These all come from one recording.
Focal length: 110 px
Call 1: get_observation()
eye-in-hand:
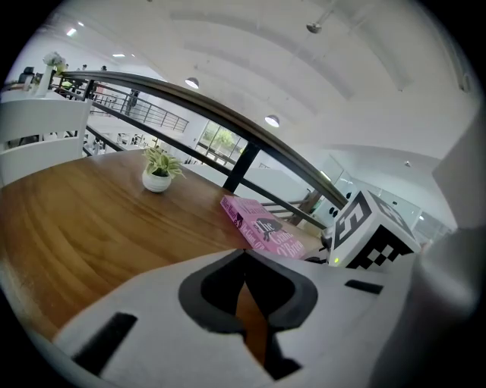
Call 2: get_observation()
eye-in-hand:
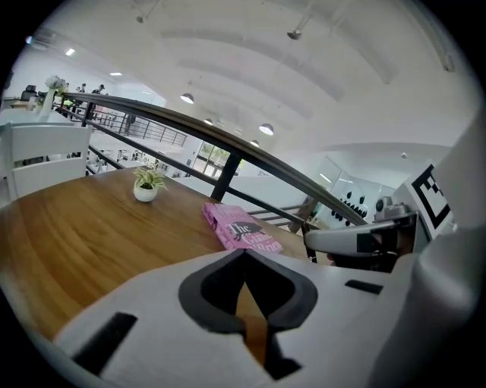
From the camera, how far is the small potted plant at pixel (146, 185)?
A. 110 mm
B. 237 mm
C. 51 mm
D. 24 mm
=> B
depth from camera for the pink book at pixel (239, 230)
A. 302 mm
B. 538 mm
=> A
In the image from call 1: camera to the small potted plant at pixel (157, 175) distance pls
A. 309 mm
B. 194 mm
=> B
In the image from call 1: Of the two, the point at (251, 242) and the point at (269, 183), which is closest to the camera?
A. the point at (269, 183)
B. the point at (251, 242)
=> B
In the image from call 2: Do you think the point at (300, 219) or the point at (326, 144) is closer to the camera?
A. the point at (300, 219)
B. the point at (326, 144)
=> A
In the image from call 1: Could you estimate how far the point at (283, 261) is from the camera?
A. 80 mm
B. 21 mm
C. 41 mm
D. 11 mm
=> A
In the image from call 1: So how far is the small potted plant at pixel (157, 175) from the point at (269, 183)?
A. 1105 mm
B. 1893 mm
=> B
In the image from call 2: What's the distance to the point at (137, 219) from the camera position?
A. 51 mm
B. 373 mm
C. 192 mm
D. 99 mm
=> C
